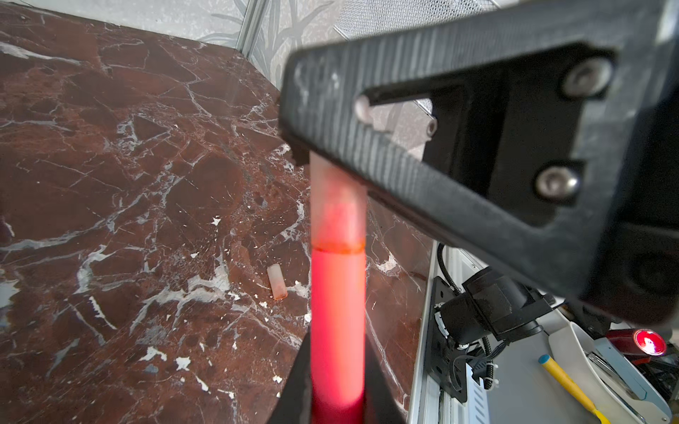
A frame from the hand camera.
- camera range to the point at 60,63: 11.8in
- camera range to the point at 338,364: 2.4in
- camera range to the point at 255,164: 15.6in
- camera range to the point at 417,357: 13.1in
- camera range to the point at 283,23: 25.3in
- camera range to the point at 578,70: 2.0in
